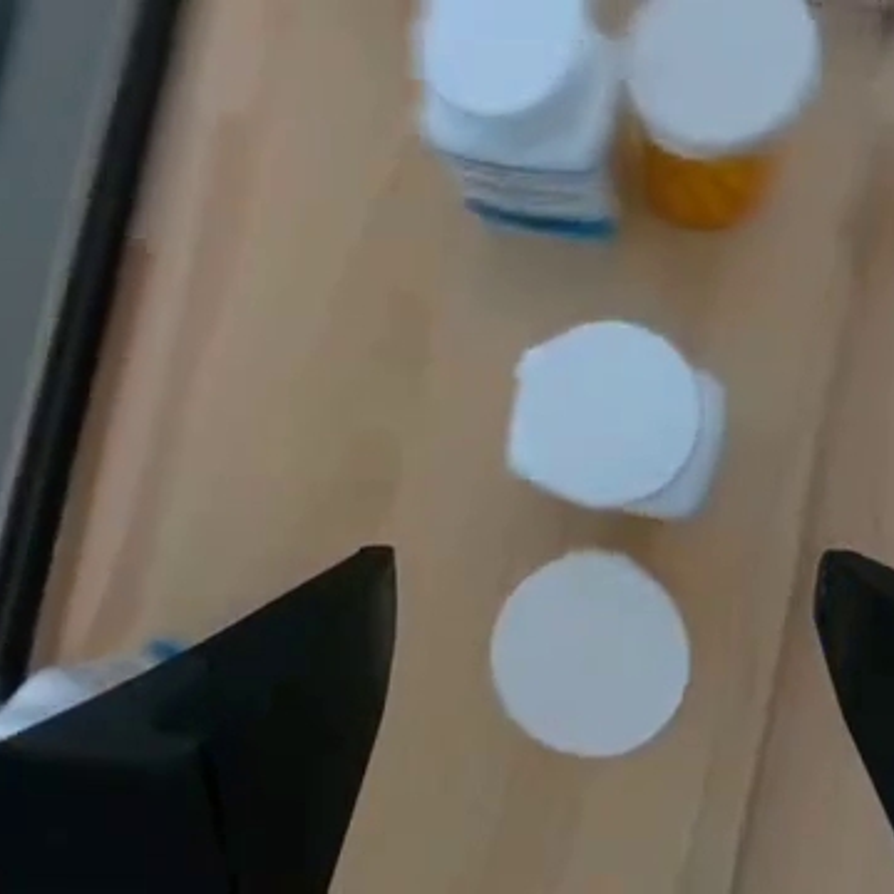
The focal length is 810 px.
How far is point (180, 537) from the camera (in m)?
0.269
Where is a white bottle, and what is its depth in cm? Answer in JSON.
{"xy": [520, 70], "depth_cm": 17.5}
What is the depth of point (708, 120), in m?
0.185
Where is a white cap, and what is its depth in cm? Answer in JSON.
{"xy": [723, 58], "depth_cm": 18.6}
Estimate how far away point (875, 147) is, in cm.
39.0
